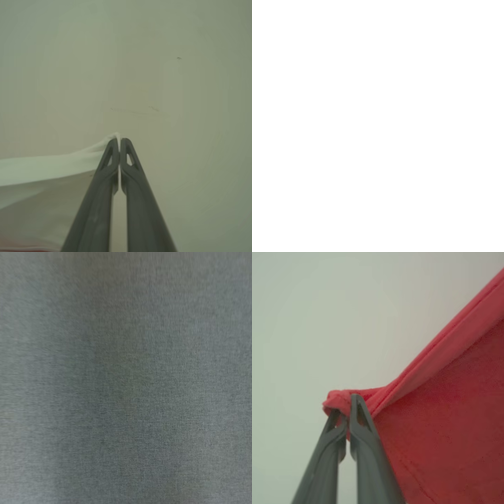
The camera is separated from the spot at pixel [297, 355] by 37 cm.
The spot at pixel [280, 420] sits 36 cm from the camera.
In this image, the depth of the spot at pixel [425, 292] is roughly 44 cm.
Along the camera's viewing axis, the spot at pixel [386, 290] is 42 cm out.
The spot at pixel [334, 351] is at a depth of 39 cm.
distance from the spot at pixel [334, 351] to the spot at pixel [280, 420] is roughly 17 cm
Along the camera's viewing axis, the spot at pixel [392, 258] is 43 cm out.
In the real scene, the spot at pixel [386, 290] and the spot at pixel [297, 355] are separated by 22 cm, point to point.
